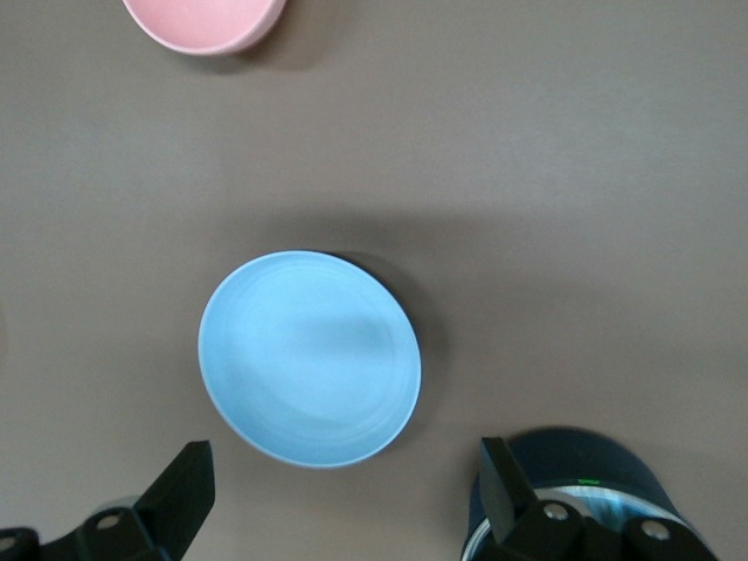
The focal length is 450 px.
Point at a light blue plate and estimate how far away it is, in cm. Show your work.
Pixel: (310, 359)
Opposite edges: (200, 359), (418, 359)
Apparent span = 418 - 200 = 218 px
Actual span ~ 19.9 cm
Distance from the camera = focal length * actual span / apparent span = 450 * 19.9 / 218 = 41.1 cm
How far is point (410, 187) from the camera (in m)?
0.368
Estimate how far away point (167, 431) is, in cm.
47.2
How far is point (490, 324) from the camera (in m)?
0.375
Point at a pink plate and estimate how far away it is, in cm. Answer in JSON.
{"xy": [188, 26], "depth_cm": 35.8}
